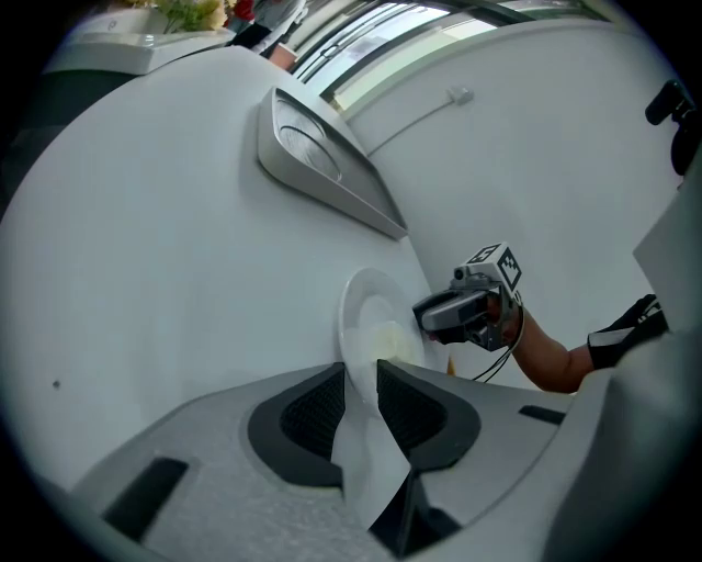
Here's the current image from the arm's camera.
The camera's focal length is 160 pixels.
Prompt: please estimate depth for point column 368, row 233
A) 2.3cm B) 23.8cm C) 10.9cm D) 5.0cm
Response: B

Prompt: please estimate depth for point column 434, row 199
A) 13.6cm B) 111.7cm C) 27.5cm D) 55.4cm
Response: D

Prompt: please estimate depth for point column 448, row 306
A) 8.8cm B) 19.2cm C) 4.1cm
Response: B

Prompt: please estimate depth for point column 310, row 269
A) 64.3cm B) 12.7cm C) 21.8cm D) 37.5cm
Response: B

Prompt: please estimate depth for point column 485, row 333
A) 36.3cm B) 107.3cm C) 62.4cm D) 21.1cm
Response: D

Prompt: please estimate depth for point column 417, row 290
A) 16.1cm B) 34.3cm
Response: B

